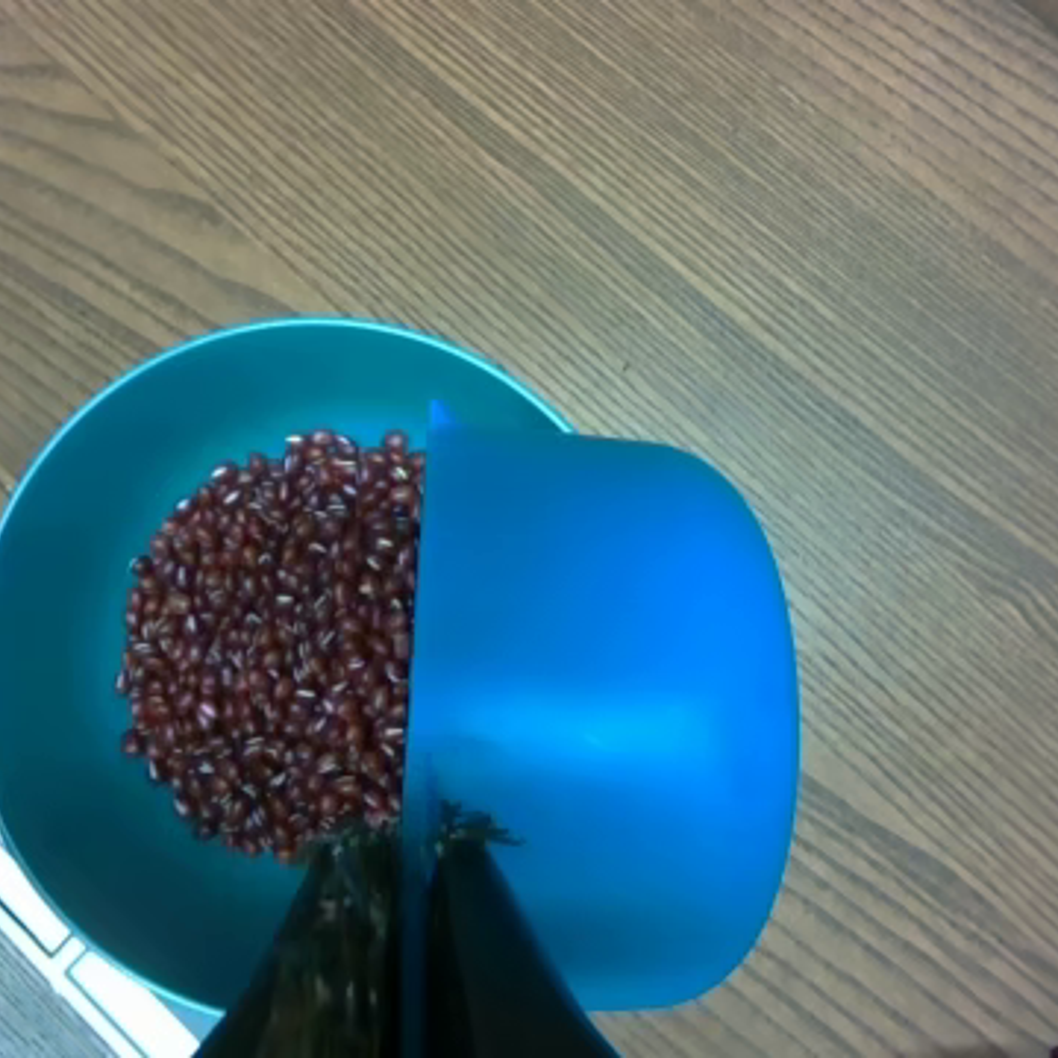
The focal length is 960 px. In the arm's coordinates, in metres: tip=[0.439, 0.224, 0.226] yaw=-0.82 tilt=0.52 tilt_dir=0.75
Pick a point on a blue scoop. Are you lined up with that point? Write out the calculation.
Blue scoop: pixel (603, 662)
Where the gripper would land: (435, 693)
Offset right in the image ≈ 0.018 m
Offset up in the image ≈ 0.020 m
Image right, in the arm's axes = (cos(yaw), sin(yaw)) = (cos(-0.82), sin(-0.82)) = (0.682, -0.731)
Image up, in the arm's axes = (-sin(yaw), cos(yaw)) = (0.731, 0.682)
Move = offset right × image right + offset up × image up = 0.018 × (0.682, -0.731) + 0.020 × (0.731, 0.682) = (0.027, 0.000) m
Target = tip + move = (0.439, 0.224) + (0.027, 0.000) = (0.466, 0.224) m
Distance to move = √(0.027² + 0.000²) = 0.027 m
Lined up (within 0.02 m)? 0.027 ≥ 0.02, so no
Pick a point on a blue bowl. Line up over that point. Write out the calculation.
Blue bowl: pixel (174, 900)
Where the gripper would land: (435, 693)
Offset right in the image ≈ -0.068 m
Offset up in the image ≈ -0.050 m
Image right, in the arm's axes = (cos(yaw), sin(yaw)) = (cos(-0.82), sin(-0.82)) = (0.682, -0.731)
Image up, in the arm's axes = (-sin(yaw), cos(yaw)) = (0.731, 0.682)
Move = offset right × image right + offset up × image up = -0.068 × (0.682, -0.731) + (-0.050) × (0.731, 0.682) = (-0.083, 0.016) m
Target = tip + move = (0.439, 0.224) + (-0.083, 0.016) = (0.356, 0.240) m
Distance to move = √((-0.083)² + 0.016²) = 0.085 m
Lined up to begin with (within 0.02 m)? 0.085 ≥ 0.02, so no
